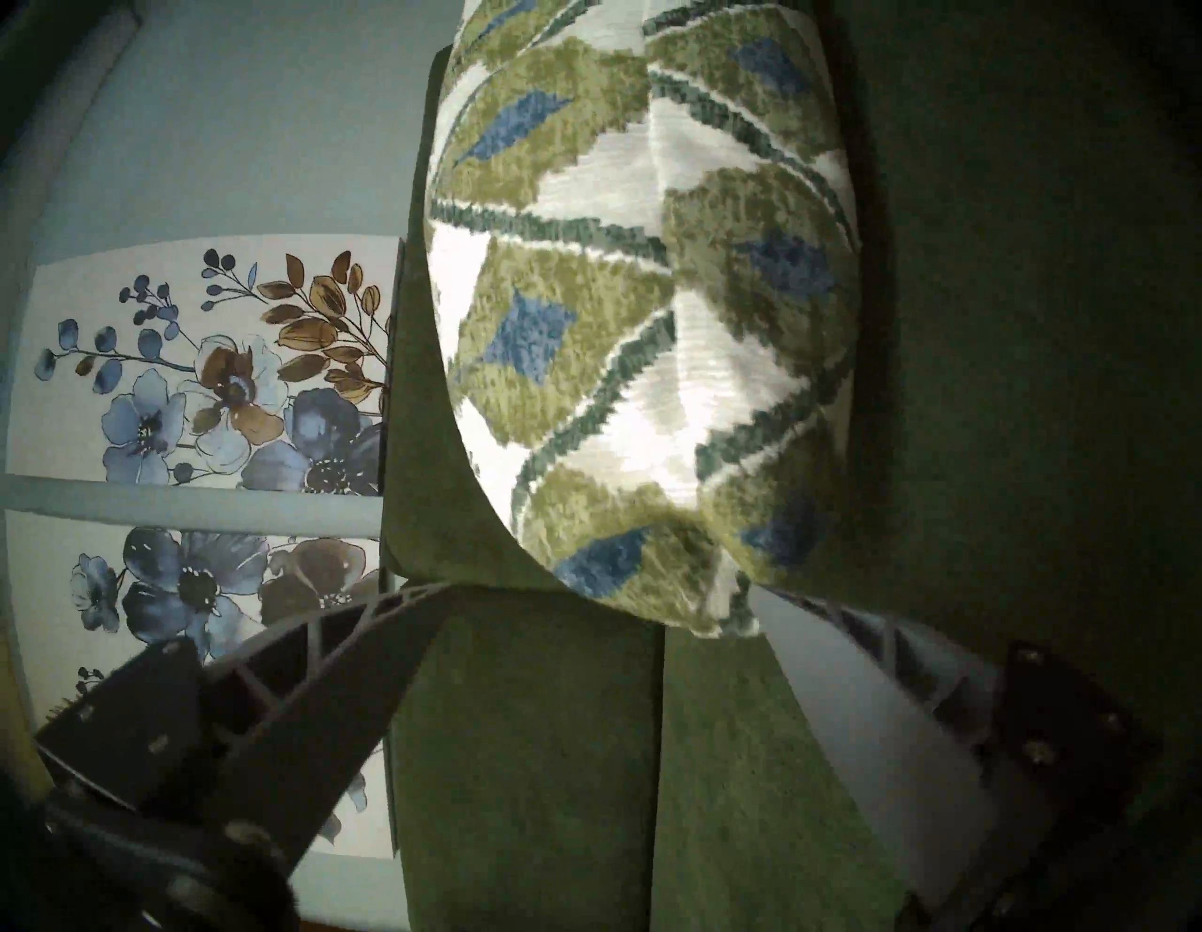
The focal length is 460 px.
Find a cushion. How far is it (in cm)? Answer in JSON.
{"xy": [640, 215], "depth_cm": 12.8}
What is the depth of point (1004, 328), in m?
0.137
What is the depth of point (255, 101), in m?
0.981
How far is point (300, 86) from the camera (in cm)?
100.4
